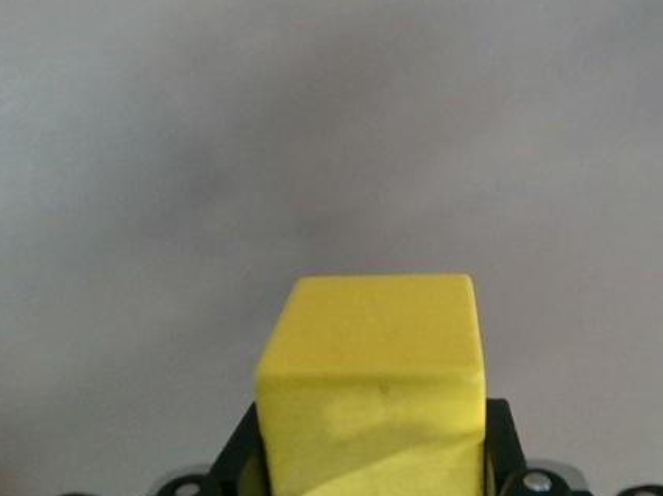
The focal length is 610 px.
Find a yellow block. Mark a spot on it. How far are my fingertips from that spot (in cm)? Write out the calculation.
Where the fingertips would meet: at (379, 426), depth ≈ 16.4 cm
Yellow block: at (372, 367), depth ≈ 13.1 cm
Ahead = object depth - fingertip depth = 13.1 - 16.4 = -3.3 cm
Right of the fingertips ≈ 0.1 cm
Down from the fingertips ≈ -2.5 cm
Straight-line distance = sqrt(ahead^2 + right^2 + down^2) = sqrt((-3.3)^2 + 0.1^2 + (-2.5)^2) = 4.1 cm
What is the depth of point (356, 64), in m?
0.294
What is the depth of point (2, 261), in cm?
33.0
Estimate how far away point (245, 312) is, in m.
0.347
